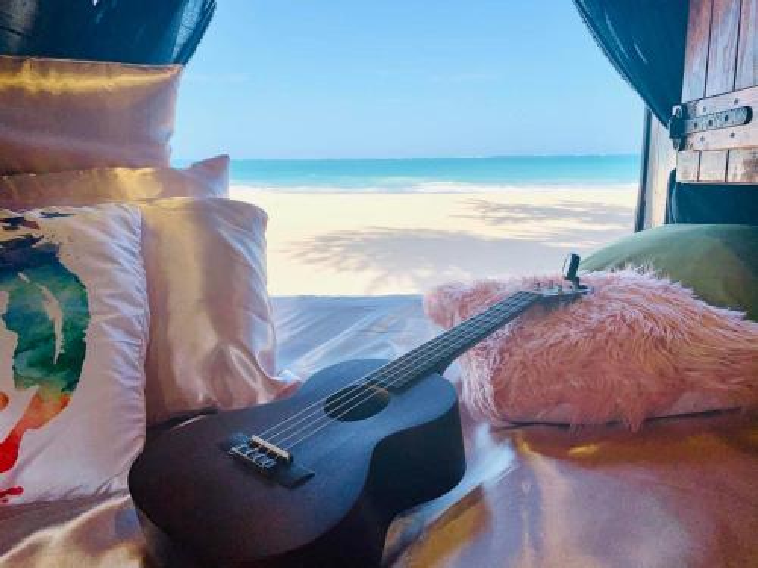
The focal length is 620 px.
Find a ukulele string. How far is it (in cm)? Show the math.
Pixel: (379, 371)
Edges: (264, 438), (519, 299)
Size in pixels = √((519 − 264)² + (438 − 299)²) = 290 px
Actual size ≈ 31.3 cm
Distance from the camera = focal length × actual size ÷ size in pixels = 620 × 31.3 ÷ 290 = 66.9 cm
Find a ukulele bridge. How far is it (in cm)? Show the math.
Pixel: (267, 459)
Edges: (228, 441), (306, 479)
Size in pixels = √((306 − 228)² + (479 − 441)²) = 87 px
Actual size ≈ 7.5 cm
Distance from the camera = focal length × actual size ÷ size in pixels = 620 × 7.5 ÷ 87 = 53.4 cm
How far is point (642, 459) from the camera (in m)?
0.598
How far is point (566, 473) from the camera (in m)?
0.586
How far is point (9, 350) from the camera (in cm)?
57.7
